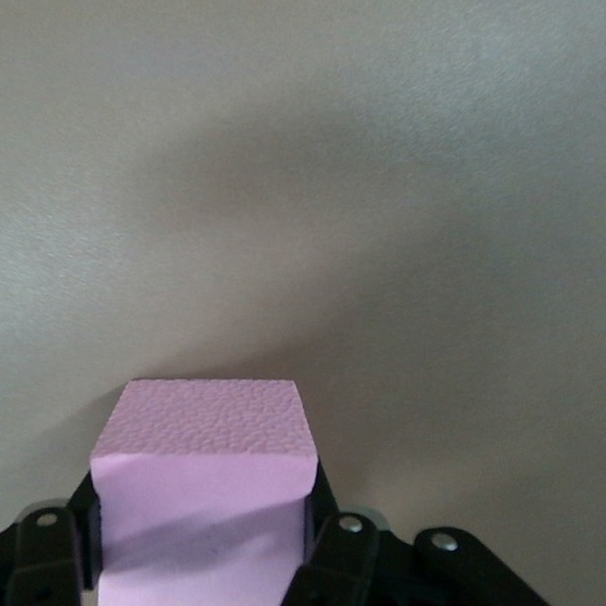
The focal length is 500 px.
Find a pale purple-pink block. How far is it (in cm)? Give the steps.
Pixel: (204, 464)
Opposite edges: (98, 493), (307, 493)
Apparent span = 307 - 98 = 209 px
True span ≈ 5.2 cm
Distance from the camera = focal length * true span / apparent span = 500 * 5.2 / 209 = 12.4 cm
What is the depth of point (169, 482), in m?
0.121
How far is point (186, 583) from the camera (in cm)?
12.7
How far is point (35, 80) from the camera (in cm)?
16.1
